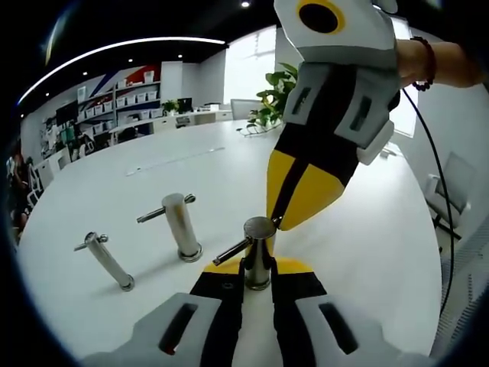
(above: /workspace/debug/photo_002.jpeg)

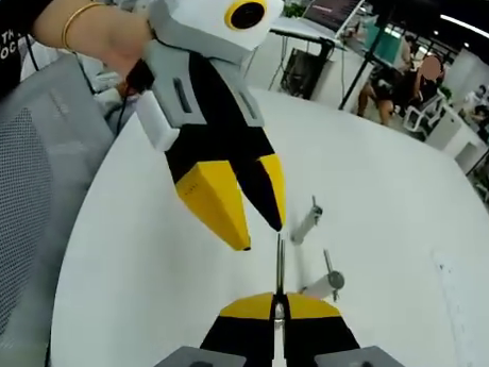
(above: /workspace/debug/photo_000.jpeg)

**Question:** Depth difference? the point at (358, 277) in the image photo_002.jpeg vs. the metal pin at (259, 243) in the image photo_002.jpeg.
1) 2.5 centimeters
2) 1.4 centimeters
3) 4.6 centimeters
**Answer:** 1

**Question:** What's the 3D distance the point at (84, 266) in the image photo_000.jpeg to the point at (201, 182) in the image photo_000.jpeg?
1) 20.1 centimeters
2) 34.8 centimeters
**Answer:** 1

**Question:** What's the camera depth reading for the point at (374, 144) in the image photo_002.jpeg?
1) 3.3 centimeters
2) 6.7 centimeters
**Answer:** 2

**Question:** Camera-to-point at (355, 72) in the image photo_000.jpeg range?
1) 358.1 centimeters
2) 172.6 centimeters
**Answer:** 2

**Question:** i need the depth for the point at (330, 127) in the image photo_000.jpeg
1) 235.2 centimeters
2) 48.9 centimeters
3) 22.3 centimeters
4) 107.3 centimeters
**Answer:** 2

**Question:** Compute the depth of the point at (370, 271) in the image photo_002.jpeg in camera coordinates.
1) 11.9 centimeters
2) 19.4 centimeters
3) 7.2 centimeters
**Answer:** 1

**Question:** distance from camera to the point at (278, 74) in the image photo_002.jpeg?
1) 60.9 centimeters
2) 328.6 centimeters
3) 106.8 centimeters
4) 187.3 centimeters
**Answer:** 1

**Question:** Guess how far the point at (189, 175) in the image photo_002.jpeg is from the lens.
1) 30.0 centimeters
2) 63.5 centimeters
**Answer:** 1

